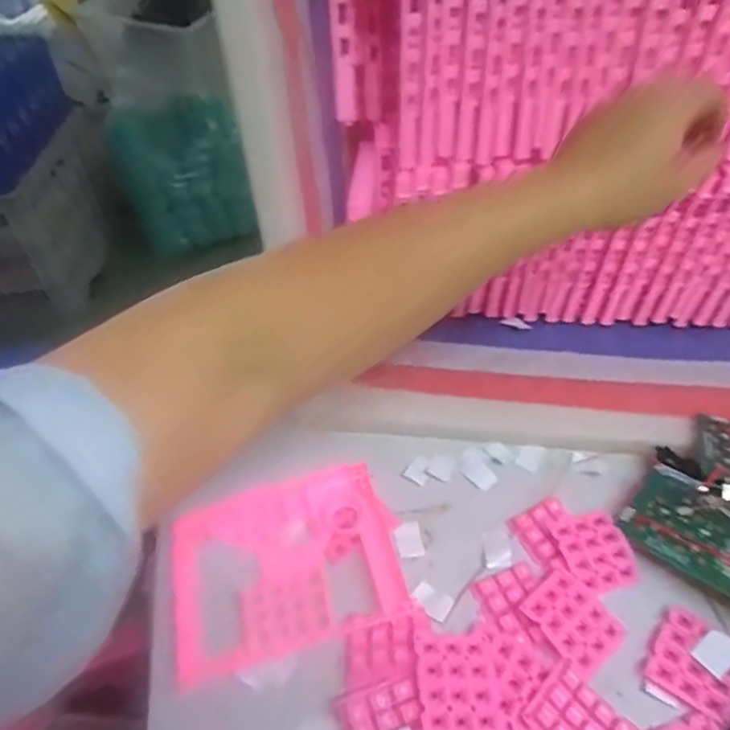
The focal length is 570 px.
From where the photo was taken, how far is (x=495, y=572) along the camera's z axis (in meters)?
0.427

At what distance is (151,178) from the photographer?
70.98 inches

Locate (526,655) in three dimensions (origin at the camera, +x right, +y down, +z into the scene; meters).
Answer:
(0.108, 0.193, 0.378)

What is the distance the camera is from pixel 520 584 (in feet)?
1.360

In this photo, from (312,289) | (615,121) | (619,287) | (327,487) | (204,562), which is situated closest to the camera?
(312,289)

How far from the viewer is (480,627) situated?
39.3 cm

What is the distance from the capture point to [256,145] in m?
0.378

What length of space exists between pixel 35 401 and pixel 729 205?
554 millimetres

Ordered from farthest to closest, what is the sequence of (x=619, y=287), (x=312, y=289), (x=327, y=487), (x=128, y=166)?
1. (x=128, y=166)
2. (x=619, y=287)
3. (x=327, y=487)
4. (x=312, y=289)

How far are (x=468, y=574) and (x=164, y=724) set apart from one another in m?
0.228

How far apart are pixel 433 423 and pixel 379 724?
25.1cm

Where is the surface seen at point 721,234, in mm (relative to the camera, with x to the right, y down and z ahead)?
(327, -120, 521)

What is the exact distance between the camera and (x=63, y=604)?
0.193 m

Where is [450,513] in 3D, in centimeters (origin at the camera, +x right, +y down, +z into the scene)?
(7.1, 12.3, 47.3)

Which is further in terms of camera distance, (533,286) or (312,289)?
(533,286)

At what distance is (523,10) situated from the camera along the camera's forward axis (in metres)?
0.432

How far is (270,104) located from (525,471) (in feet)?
1.150

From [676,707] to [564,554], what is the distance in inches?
4.35

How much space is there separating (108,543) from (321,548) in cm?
25.8

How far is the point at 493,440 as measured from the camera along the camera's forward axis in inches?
20.33

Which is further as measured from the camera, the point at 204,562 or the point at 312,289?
the point at 204,562

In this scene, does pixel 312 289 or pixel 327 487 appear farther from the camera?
pixel 327 487

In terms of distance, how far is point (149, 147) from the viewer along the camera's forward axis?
1746 mm
